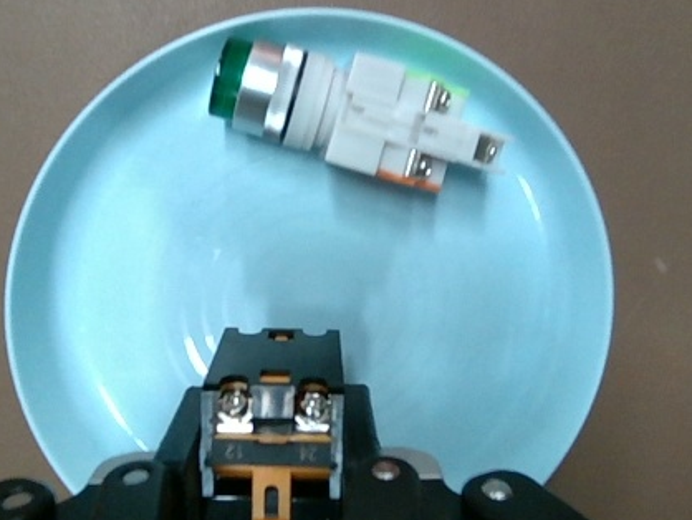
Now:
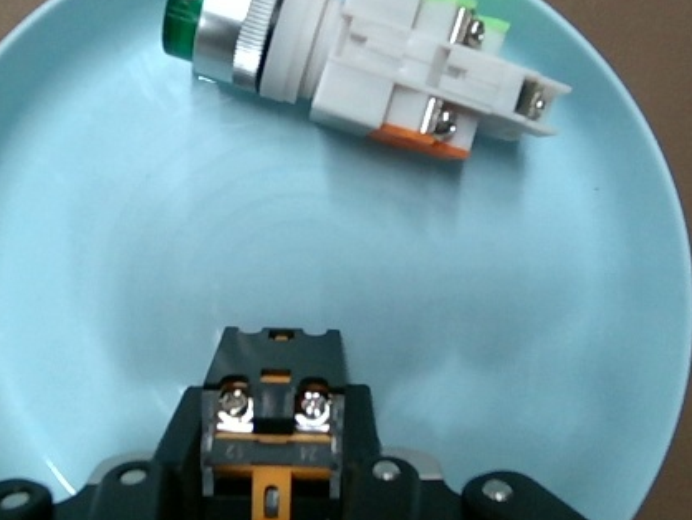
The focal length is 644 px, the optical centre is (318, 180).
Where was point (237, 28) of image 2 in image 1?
[267, 99]
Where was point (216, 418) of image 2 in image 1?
moved
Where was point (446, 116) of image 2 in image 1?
[423, 164]
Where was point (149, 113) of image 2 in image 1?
[192, 154]
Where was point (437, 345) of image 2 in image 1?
[420, 326]
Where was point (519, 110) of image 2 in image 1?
[476, 157]
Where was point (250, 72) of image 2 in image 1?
[277, 129]
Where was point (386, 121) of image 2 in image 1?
[379, 168]
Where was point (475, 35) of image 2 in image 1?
[444, 103]
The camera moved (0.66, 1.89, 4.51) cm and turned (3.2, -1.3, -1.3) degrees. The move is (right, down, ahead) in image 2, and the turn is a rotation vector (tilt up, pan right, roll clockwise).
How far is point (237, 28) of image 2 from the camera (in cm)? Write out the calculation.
Same point in image 1: (267, 99)
Lens distortion: small
Corrected for the turn = (267, 99) rotated by (-3.2, 1.3, 1.3) degrees = (283, 134)
Disparity in y = 134 − 28 = 106 px
Pixels from centre = 134 − 180 = -46 px
Depth = (focal length × move down − pixels from centre × move ahead) ÷ disparity = (644 × 1.89 − (-46) × 4.51) ÷ 106 = (1217.16 − (-207.46)) ÷ 106 = 1424.62 ÷ 106 = 13.4 cm
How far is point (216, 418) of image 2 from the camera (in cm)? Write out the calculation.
Same point in image 1: it moved, so can't triangulate
Estimated depth ≈ 12.9 cm
